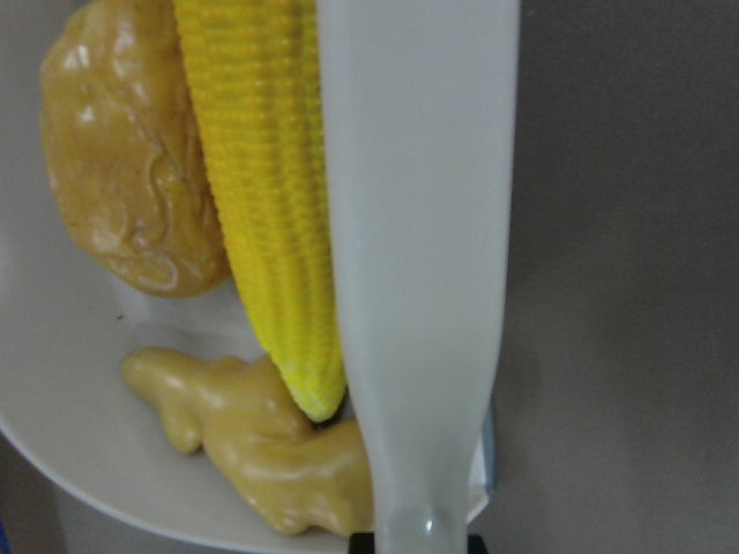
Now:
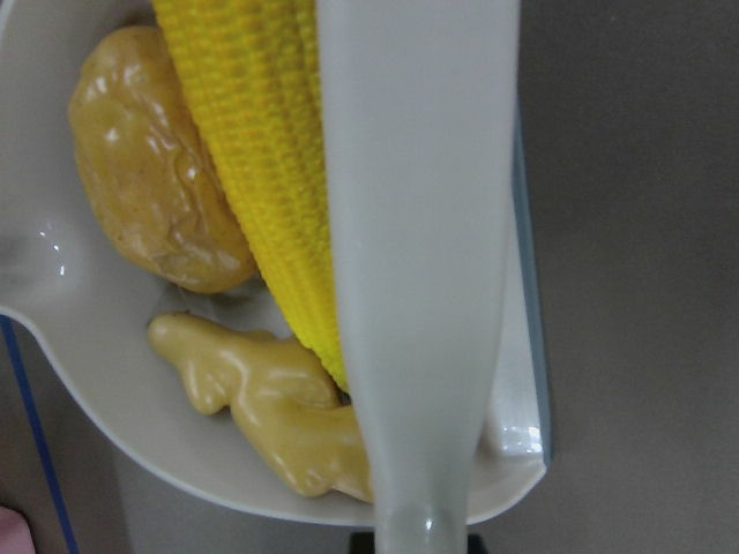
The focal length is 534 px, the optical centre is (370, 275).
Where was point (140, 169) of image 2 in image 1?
moved
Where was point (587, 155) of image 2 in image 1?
hidden
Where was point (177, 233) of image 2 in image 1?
moved
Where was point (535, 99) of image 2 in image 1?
hidden
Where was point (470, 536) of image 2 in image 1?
on the gripper
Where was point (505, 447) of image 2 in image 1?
hidden
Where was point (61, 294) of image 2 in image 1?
out of view
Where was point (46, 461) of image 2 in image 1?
out of view
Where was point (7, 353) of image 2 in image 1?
out of view
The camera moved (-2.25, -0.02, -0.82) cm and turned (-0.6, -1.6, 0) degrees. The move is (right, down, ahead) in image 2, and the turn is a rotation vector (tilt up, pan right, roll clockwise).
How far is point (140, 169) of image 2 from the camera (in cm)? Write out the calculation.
Same point in image 1: it moved, so can't triangulate
Depth ≈ 16.9 cm
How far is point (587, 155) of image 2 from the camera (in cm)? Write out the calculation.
Same point in image 1: hidden, so can't triangulate
Depth ≈ 17.1 cm
